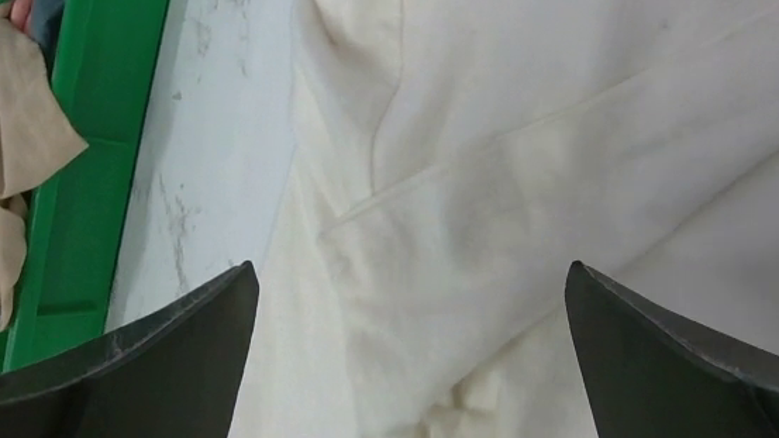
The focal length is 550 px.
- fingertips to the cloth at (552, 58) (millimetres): 99
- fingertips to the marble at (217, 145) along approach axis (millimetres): 160
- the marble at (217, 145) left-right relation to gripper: left
